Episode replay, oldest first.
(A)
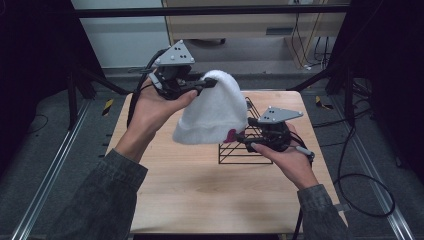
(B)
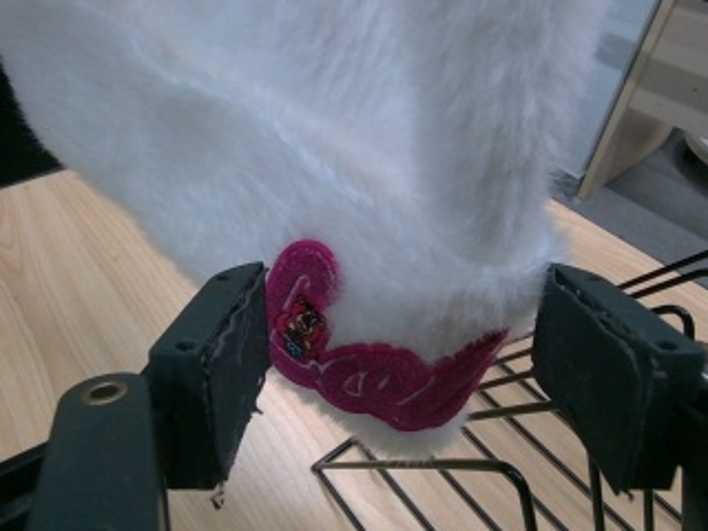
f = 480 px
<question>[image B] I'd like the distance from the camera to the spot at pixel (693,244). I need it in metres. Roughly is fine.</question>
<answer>1.4</answer>
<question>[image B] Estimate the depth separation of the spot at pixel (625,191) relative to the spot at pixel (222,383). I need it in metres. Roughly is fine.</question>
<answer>1.5</answer>
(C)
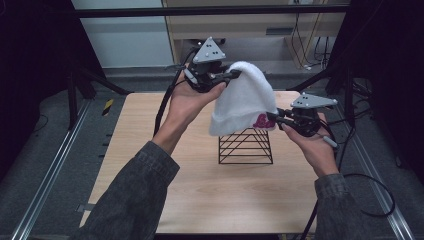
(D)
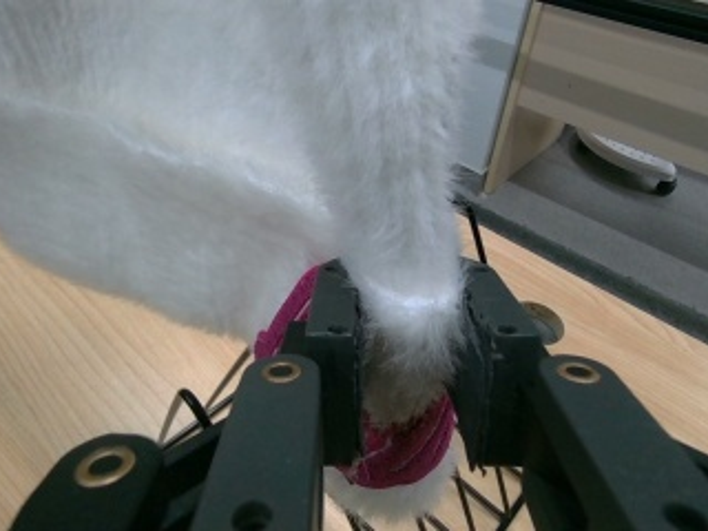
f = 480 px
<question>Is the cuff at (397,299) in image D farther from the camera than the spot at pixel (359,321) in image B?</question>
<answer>No</answer>
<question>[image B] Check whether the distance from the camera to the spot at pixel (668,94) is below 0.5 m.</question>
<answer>No</answer>
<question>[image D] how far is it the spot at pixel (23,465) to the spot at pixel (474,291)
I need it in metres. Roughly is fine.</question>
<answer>0.3</answer>
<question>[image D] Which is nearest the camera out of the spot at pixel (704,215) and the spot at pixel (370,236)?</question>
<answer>spot at pixel (370,236)</answer>
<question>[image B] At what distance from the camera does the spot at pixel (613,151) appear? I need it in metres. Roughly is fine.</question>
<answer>1.4</answer>
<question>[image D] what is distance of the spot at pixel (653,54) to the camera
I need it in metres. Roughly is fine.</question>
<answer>1.1</answer>
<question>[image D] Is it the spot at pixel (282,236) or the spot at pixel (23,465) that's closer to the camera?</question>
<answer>spot at pixel (282,236)</answer>
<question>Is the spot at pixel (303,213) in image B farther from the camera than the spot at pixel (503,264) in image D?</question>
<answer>No</answer>
